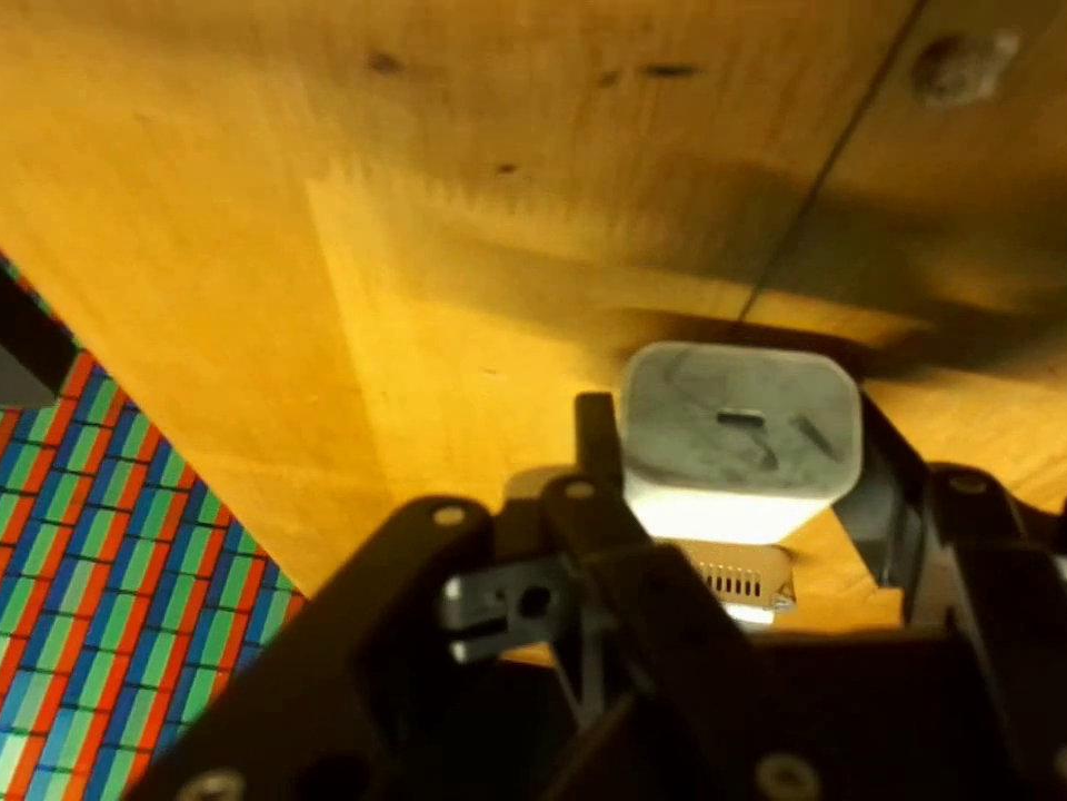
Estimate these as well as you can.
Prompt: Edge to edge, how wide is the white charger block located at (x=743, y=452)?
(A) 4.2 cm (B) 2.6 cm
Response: A

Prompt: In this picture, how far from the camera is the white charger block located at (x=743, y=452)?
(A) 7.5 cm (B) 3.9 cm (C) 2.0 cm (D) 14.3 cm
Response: D

